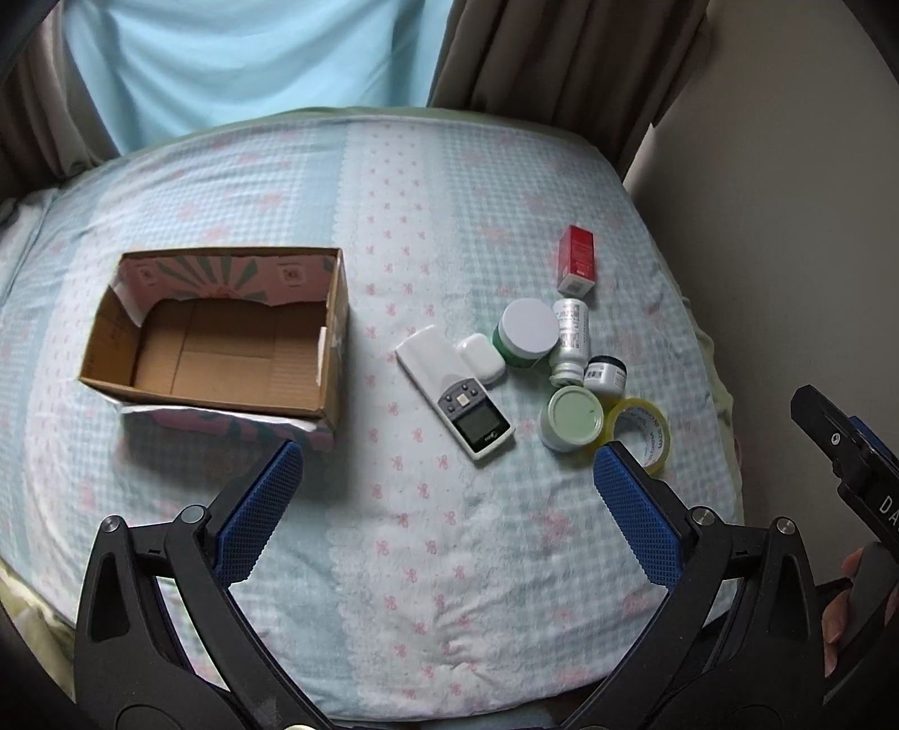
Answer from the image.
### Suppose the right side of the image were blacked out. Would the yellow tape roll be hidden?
yes

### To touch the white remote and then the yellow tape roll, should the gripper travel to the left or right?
right

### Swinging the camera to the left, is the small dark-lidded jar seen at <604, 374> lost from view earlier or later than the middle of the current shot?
earlier

